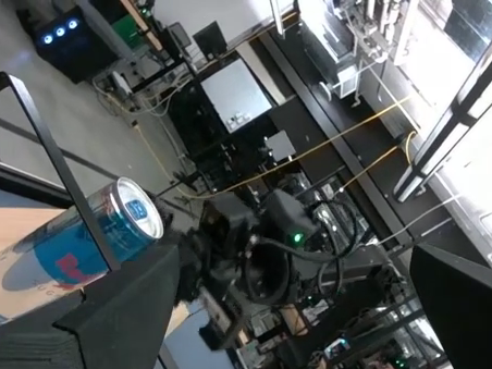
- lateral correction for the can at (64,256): left
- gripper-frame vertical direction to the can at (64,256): down
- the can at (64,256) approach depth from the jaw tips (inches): 4.3
